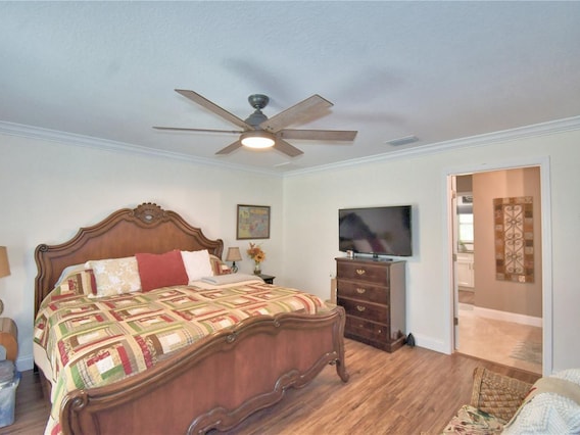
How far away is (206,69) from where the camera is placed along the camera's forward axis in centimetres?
194

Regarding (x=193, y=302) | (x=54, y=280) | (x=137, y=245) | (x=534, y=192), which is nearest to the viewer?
(x=193, y=302)

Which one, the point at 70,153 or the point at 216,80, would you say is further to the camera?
the point at 70,153

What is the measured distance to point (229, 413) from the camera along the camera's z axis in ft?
6.63

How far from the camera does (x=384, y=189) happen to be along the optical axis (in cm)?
416

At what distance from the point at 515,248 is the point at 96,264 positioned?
583 centimetres

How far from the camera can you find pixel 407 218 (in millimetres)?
3771

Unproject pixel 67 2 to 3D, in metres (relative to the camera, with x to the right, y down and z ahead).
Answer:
(-1.03, -1.00, 1.35)

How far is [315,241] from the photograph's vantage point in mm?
5085

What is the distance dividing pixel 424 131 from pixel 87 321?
138 inches

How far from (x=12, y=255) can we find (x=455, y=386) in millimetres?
4616

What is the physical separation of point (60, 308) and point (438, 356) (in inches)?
154

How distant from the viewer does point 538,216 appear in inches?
181

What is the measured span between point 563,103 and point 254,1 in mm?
2646

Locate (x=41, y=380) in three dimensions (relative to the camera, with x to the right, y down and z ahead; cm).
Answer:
(-245, 160, 287)

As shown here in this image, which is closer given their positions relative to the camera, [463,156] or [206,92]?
[206,92]

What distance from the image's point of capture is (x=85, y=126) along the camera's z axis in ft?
9.98

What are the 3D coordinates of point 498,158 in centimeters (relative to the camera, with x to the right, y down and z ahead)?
(229, -64, 323)

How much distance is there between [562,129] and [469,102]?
1211mm

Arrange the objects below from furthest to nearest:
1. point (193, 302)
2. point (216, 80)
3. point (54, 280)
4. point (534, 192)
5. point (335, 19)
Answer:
point (534, 192)
point (54, 280)
point (193, 302)
point (216, 80)
point (335, 19)

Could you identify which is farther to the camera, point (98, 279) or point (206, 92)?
point (98, 279)

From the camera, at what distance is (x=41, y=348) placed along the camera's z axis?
8.03 feet

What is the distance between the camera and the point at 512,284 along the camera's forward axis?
4.70 meters
